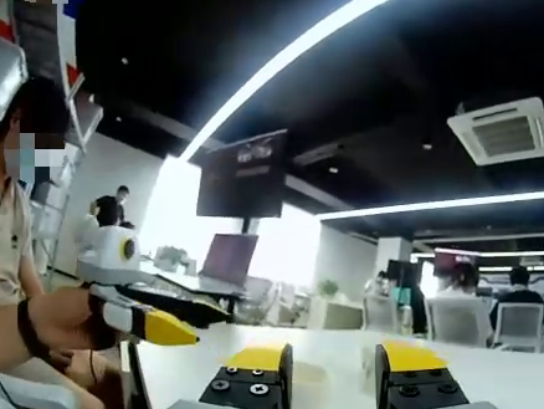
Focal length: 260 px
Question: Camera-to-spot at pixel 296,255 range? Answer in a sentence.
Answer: I'd estimate 579 cm.

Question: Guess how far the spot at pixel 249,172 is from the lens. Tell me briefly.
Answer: Roughly 116 cm.

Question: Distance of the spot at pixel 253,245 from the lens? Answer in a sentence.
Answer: I'd estimate 110 cm.

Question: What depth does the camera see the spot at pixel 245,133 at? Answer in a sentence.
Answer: The spot at pixel 245,133 sits about 391 cm away.

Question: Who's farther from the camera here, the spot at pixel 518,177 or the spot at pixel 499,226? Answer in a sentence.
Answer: The more distant is the spot at pixel 499,226.

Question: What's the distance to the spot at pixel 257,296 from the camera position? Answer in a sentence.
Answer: The spot at pixel 257,296 sits about 306 cm away.

